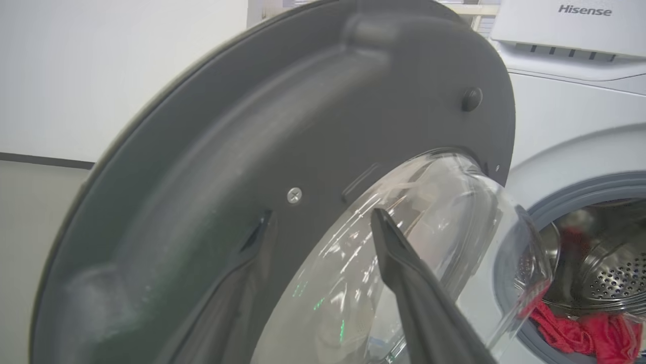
Which is nearest the camera out of the point at column 589, row 45 and the point at column 543, row 322?
the point at column 589, row 45
For this image, determine the depth of the point at column 534, row 106.
32 cm
How far does the camera sit from the point at column 583, row 219?
57 cm
The point at column 533, row 37 — depth?
31 cm
Looking at this photo, what's the depth of the point at column 528, row 48?
31 cm
What's the depth to the point at column 559, row 104?
30 cm
